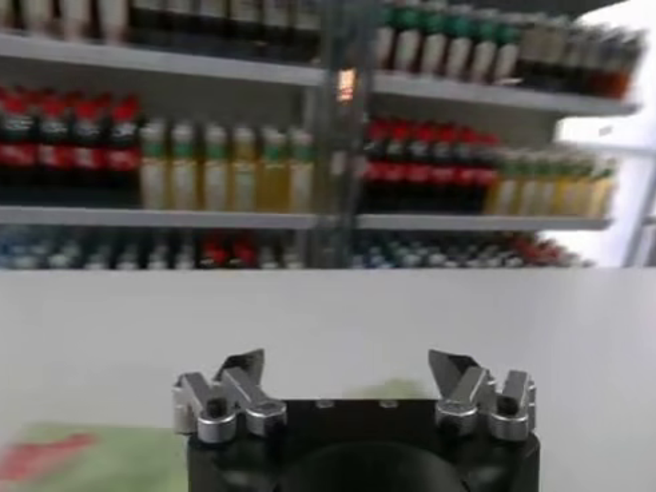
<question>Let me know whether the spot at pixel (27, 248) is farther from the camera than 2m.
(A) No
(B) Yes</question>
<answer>A</answer>
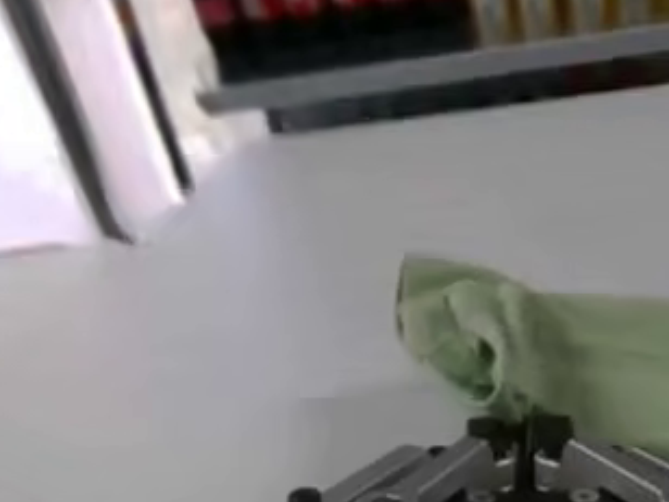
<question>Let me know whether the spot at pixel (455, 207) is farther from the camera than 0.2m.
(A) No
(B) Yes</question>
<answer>B</answer>
